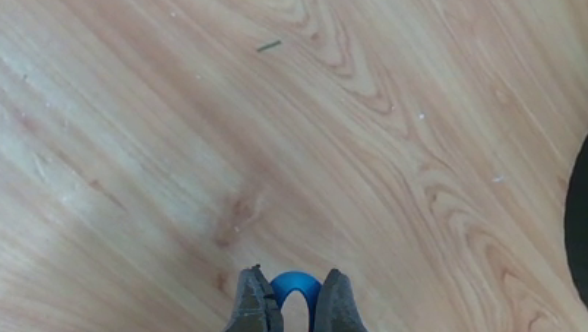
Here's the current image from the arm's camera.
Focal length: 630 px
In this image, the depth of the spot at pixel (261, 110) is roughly 12.3 in.
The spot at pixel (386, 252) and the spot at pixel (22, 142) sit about 7.5 in from each other.
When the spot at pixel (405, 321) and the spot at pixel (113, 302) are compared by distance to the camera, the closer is the spot at pixel (113, 302).
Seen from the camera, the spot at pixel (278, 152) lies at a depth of 12.5 in.
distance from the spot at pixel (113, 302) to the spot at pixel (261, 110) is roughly 4.5 in
